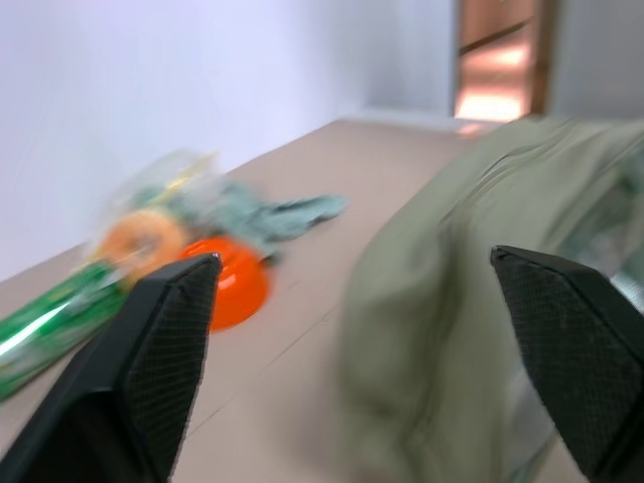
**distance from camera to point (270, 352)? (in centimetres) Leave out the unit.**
33.2

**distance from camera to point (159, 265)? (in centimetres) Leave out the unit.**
40.0

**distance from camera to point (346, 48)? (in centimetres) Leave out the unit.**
83.5

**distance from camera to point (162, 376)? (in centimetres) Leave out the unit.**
6.7

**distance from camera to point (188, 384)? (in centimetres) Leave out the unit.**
7.8

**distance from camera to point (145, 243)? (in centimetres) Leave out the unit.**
40.3

